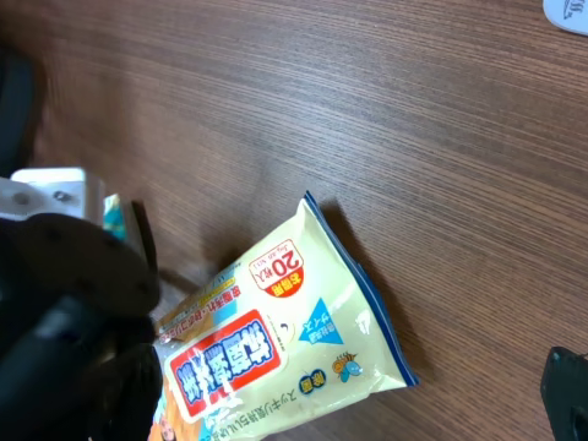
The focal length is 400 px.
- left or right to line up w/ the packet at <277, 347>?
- Left.
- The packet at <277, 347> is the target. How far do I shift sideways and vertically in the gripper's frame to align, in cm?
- 5.0 cm left / 11.5 cm down.
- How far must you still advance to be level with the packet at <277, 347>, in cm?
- 13.2 cm.
